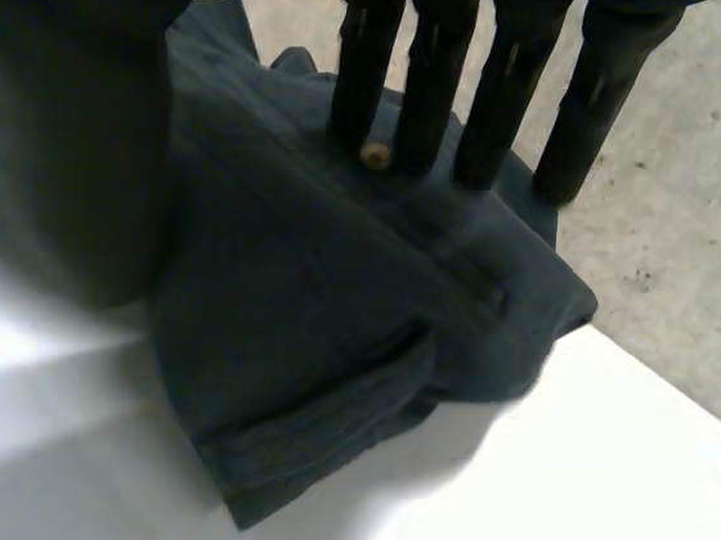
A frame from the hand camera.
[request] Along the viewing direction, how far away is point (x=708, y=412)?
[reply] 51.7 cm.
[request] Along the viewing direction, how far away is point (x=683, y=304)?
[reply] 52.1 cm.
[request] Along the viewing direction, how far away is point (x=667, y=139)?
[reply] 51.7 cm.
[request] Along the viewing direction, how far away is point (x=662, y=262)?
[reply] 52.7 cm.
[request] Along the viewing direction, how far away is point (x=627, y=287)?
[reply] 54.4 cm.
[request] Along the viewing direction, how far away is point (x=622, y=247)?
[reply] 54.3 cm.
[request] What is the depth value of point (x=701, y=199)?
[reply] 50.7 cm.
[request] how far away is point (x=662, y=262) from point (x=708, y=412)
[reply] 16.0 cm.
